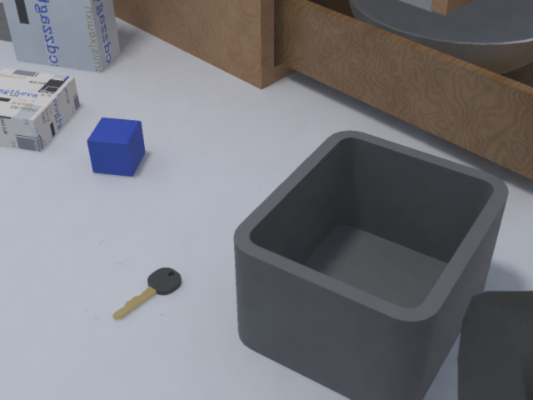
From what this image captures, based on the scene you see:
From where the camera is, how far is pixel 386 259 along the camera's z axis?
1.499 ft

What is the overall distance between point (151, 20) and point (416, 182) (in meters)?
0.369

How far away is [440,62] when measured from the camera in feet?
1.673

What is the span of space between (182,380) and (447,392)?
5.51 inches

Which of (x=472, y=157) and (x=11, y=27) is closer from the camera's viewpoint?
(x=472, y=157)

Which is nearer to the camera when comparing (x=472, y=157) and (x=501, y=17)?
(x=472, y=157)

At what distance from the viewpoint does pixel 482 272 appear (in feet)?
1.340

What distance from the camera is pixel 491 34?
25.71 inches

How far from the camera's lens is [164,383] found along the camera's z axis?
0.388 metres

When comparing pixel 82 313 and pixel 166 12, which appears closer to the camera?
pixel 82 313

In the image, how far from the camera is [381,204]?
45.7cm

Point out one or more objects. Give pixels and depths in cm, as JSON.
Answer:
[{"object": "key", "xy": [156, 286], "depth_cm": 43.9}, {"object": "bin", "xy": [372, 246], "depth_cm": 46.7}]

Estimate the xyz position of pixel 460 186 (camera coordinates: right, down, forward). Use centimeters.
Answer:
(11.1, -0.8, 41.7)

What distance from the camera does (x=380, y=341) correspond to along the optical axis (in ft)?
1.119

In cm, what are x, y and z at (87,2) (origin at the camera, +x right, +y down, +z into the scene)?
(-14.9, -16.5, 61.0)

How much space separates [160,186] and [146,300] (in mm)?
112

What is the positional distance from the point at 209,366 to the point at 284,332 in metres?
0.049

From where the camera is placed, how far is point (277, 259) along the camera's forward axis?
14.07 inches
